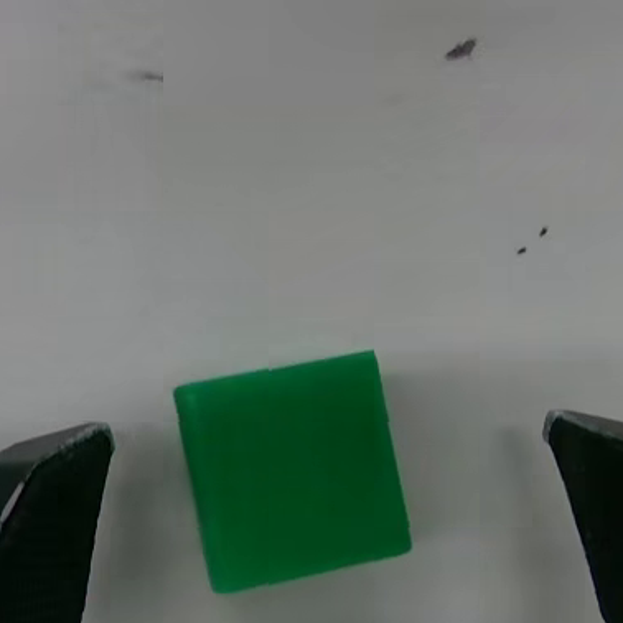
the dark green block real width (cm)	2.9
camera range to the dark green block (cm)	8.9
